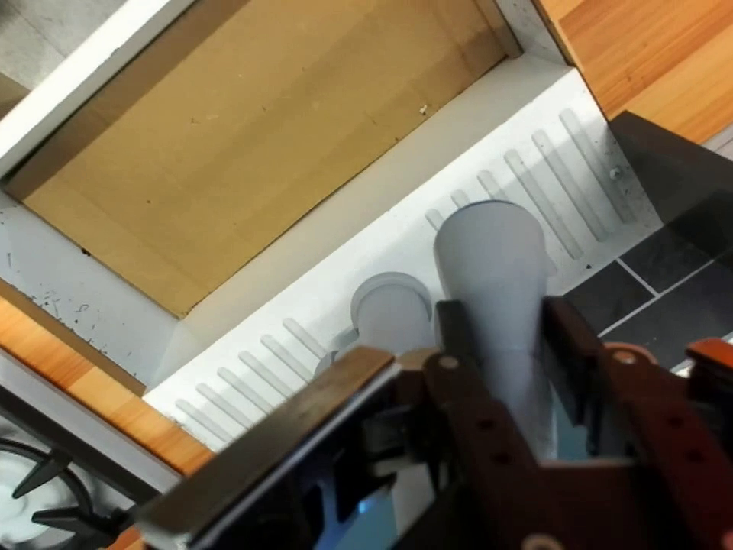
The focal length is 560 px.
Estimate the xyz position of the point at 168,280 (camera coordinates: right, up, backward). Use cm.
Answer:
(-14.7, -0.4, -43.4)

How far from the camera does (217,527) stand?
0.265 feet

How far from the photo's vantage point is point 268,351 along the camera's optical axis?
13.97 inches

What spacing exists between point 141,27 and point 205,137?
0.102 meters

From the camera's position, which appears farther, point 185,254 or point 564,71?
point 185,254

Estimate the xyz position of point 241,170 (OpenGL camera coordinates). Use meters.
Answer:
(-0.086, 0.073, -0.398)

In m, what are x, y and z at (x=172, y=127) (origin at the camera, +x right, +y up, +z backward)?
(-0.126, 0.096, -0.380)

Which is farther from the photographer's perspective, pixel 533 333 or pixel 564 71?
pixel 564 71

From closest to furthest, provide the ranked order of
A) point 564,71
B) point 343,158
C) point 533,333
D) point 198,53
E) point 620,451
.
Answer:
point 620,451 → point 533,333 → point 564,71 → point 198,53 → point 343,158

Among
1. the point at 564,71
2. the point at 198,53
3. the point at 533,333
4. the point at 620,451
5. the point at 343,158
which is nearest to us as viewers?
the point at 620,451

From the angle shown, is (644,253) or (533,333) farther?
(644,253)

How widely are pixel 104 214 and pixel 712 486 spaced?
15.96 inches

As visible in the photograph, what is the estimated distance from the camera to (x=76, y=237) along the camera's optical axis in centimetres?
40.7

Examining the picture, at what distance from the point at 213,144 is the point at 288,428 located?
0.320m

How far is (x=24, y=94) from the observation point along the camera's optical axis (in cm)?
80.7

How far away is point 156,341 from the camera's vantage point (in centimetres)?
41.2

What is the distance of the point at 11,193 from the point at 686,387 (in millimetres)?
412

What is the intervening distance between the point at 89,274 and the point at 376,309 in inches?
8.41

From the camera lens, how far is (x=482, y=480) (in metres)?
0.081

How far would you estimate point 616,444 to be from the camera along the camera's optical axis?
0.322 ft

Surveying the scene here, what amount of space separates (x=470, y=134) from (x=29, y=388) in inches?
11.65

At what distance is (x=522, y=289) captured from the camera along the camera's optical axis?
158 mm

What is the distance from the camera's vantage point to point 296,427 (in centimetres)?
10.3
